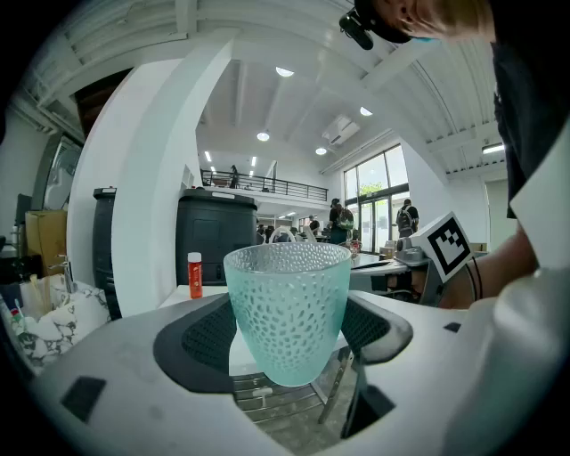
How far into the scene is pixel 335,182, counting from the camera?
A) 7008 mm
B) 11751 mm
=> A)
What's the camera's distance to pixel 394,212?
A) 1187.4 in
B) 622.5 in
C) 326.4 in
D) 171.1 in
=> D)
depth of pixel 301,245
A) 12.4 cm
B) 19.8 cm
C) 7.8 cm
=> A)
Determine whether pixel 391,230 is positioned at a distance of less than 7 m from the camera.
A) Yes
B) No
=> A)
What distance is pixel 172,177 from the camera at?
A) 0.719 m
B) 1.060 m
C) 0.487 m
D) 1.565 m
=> C)
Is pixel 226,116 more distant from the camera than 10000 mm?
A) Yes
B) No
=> B)
